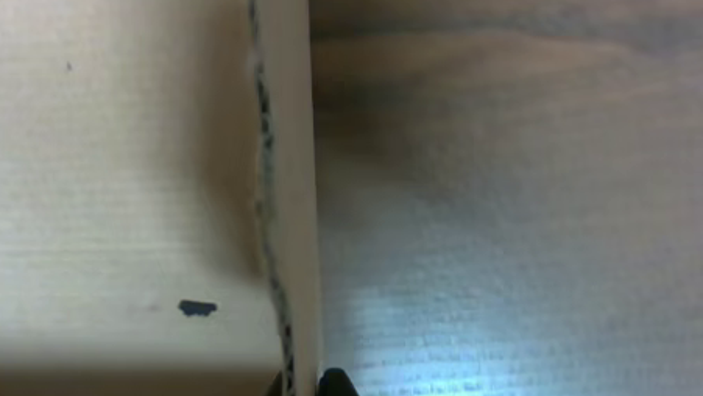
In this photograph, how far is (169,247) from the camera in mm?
147

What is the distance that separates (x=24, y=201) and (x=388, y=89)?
0.375ft

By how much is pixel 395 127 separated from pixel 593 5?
6.1 cm

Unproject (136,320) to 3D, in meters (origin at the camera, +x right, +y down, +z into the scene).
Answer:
(-0.066, 0.038, 0.149)

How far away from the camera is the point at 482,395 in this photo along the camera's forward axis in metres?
0.153

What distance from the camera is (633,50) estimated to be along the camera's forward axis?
0.143 metres

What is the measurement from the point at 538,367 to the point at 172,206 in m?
0.118

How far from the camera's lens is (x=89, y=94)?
143 millimetres

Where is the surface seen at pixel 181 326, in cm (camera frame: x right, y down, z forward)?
(-5.2, 3.9, 14.9)

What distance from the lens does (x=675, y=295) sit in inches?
5.90

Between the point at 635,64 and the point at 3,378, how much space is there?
20.9 cm

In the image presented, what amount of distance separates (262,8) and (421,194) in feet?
0.225

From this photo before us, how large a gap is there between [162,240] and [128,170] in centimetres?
2.3

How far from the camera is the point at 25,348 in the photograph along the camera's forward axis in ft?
0.489

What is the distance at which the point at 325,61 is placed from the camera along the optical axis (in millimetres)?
145

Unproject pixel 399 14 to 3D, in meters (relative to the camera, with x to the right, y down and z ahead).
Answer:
(0.013, -0.051, 0.143)

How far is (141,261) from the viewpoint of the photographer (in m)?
0.147

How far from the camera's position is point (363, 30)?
0.144 m
